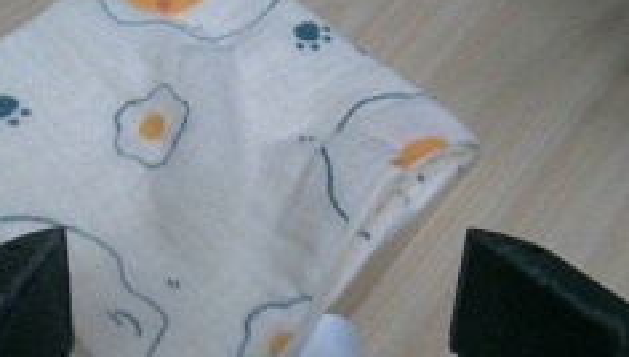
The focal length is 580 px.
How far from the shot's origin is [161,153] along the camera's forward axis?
0.178 m

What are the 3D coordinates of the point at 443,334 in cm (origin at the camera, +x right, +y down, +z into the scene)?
(3.7, 4.6, 17.4)

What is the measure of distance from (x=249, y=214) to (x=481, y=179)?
0.287 feet

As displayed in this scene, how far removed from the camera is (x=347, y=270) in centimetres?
16.5

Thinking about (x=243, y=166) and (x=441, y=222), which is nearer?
(x=243, y=166)

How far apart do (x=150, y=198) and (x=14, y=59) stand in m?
0.075

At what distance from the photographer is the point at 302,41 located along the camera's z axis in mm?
223

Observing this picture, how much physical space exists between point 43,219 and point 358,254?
0.090 metres

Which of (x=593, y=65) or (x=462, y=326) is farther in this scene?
(x=593, y=65)

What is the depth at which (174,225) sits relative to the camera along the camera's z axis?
16.3 cm

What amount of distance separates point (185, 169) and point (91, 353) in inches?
2.46

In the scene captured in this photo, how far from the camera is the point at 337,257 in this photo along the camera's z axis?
0.162 metres

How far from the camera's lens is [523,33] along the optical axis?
26.6cm

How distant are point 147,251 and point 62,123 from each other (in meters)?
0.057

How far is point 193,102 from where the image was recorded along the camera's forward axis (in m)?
0.185

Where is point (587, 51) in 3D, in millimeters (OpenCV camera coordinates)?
(110, -51, 265)

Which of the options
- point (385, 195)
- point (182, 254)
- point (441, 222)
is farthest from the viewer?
point (441, 222)

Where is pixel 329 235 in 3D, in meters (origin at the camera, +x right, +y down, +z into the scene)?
(0.004, 0.016, 0.161)

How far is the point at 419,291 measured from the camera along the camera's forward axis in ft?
0.596

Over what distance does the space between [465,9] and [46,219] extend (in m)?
0.199

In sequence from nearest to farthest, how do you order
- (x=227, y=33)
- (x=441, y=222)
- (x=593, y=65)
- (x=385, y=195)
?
(x=385, y=195)
(x=441, y=222)
(x=227, y=33)
(x=593, y=65)

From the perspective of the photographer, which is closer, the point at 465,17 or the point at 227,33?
the point at 227,33

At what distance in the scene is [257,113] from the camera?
19.7 centimetres
